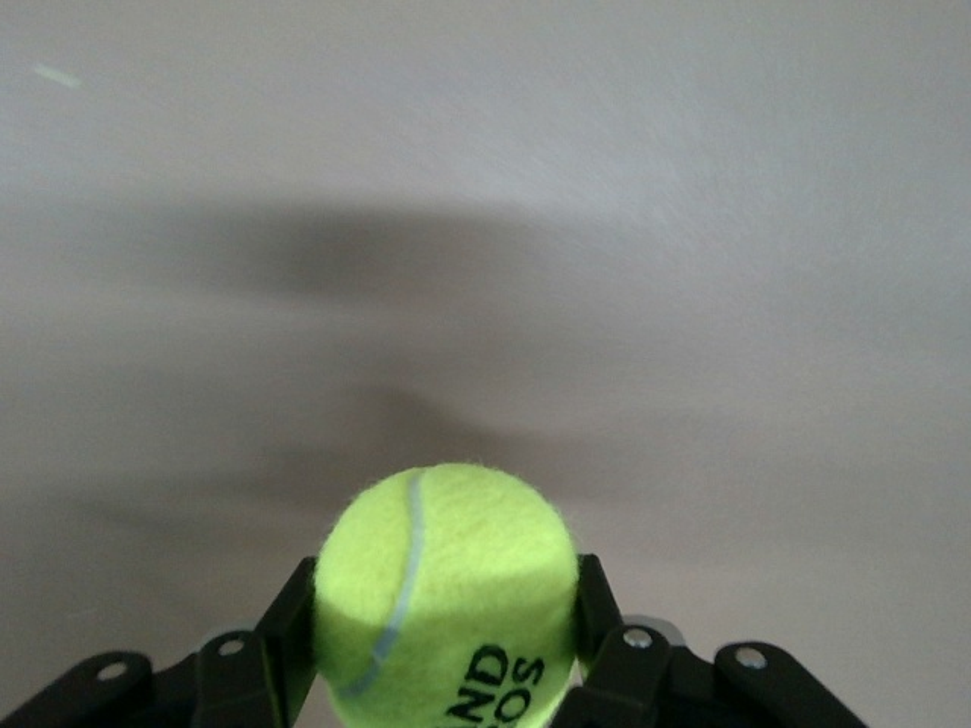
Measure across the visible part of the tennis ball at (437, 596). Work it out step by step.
Actual span ≈ 5.6 cm
Endpoints: (314, 596), (574, 596)
Apparent span = 574 - 314 = 260 px
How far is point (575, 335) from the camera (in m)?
0.221
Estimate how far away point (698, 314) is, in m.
0.219
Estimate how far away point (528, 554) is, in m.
0.122
